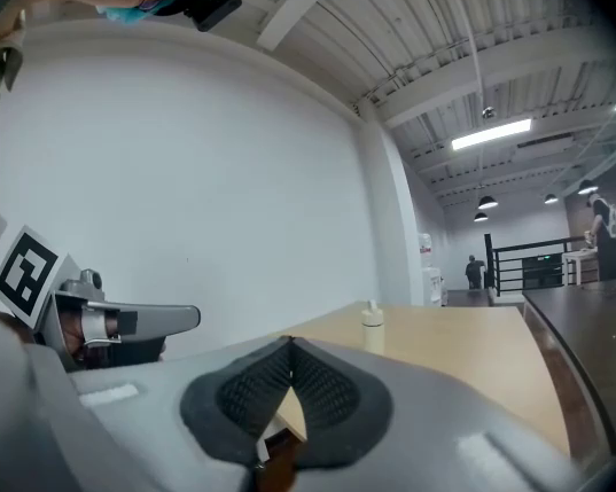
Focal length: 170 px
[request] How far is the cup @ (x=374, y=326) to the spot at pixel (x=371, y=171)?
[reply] 5.4 feet
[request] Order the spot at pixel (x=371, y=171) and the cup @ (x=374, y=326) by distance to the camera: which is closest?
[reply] The cup @ (x=374, y=326)
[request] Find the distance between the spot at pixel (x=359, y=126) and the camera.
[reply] 5.6 feet
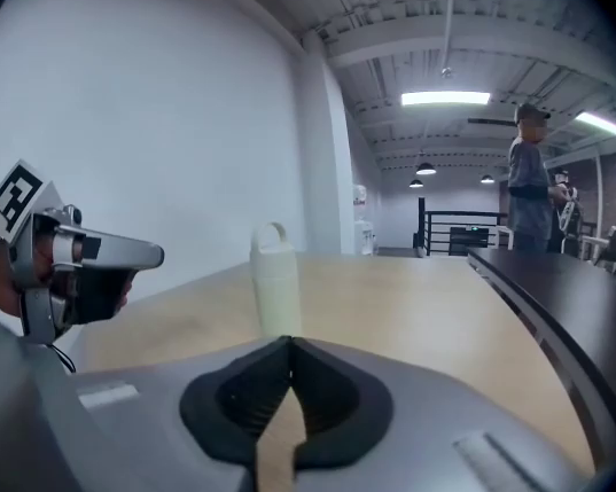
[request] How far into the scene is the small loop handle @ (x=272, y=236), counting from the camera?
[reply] 3.4 feet
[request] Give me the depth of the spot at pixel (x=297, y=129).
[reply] 4.1 feet
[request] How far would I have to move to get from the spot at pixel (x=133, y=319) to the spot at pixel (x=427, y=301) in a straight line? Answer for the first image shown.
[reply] 7.9 feet
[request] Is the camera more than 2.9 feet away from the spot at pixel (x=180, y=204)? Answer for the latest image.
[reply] No
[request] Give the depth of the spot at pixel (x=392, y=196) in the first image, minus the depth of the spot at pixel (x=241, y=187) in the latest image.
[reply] 2.4 feet
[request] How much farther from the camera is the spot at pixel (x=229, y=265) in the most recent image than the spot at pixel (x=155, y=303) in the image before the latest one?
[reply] 1.0 feet
